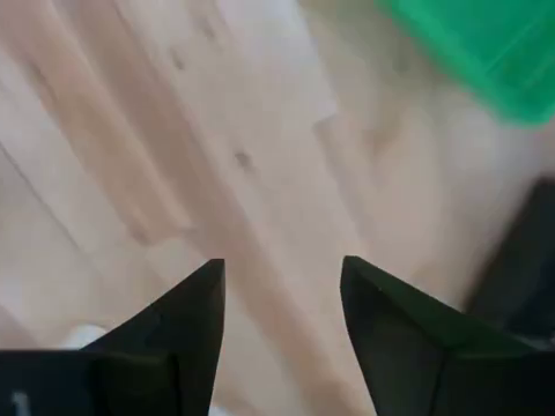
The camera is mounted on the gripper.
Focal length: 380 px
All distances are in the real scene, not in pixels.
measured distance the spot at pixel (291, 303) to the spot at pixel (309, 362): 6.6 centimetres
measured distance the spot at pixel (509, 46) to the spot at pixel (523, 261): 14.4 centimetres
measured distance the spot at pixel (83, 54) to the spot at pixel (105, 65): 1.5 centimetres
